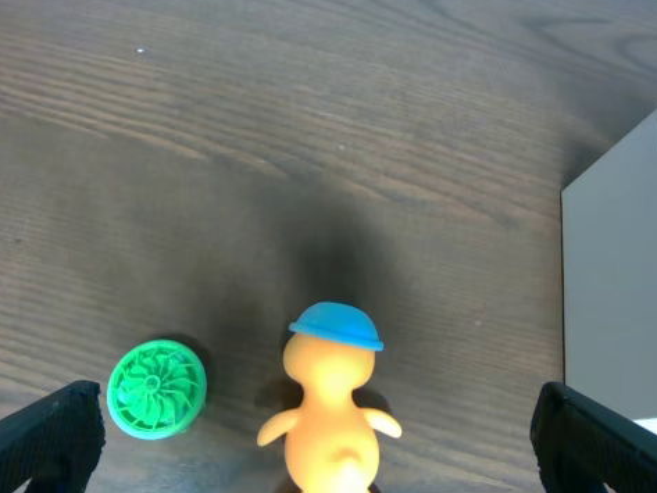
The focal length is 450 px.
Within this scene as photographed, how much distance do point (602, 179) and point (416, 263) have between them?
0.142 m

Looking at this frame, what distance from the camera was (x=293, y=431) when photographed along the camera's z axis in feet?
0.757

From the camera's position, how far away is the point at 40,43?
0.358 metres

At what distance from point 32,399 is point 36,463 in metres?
0.218

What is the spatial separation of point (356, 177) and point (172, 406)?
20.6 cm

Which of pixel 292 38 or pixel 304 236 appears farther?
pixel 292 38

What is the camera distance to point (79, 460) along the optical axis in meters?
0.086

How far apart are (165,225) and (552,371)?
279 mm

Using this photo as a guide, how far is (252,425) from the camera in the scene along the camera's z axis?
26.2 cm

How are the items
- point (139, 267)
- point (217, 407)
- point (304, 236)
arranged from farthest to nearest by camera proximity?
point (304, 236)
point (139, 267)
point (217, 407)

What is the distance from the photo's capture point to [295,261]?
310 millimetres

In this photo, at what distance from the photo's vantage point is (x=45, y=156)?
0.315 m

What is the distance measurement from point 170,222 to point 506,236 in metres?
0.247

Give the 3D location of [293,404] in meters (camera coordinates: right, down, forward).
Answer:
(-0.021, 0.095, 0.270)

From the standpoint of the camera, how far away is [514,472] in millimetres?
274

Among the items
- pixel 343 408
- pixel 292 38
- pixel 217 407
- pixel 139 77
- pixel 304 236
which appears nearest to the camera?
pixel 343 408

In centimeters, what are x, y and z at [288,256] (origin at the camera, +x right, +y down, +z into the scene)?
(-2.8, 0.7, 31.1)

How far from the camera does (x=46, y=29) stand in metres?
0.366

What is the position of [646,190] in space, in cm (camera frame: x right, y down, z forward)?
(18.9, -3.3, 27.3)

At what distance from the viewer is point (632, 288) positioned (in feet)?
0.863

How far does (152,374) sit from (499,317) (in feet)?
0.749

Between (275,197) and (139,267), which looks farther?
(275,197)
